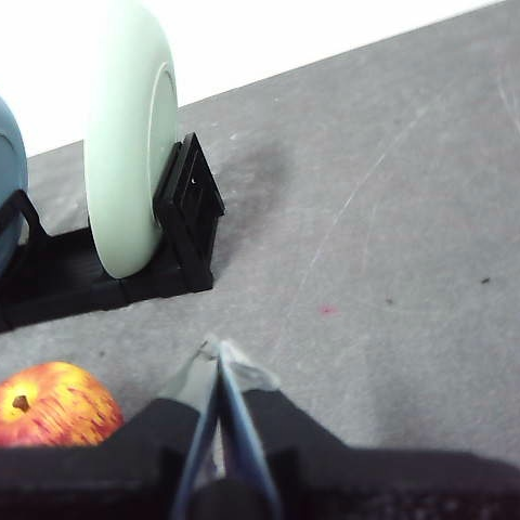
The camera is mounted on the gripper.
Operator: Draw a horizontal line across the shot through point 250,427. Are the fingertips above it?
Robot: yes
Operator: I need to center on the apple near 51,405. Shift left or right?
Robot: left
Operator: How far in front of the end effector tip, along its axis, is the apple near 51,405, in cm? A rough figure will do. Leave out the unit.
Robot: 7
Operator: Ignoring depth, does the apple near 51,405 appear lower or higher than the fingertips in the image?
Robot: lower
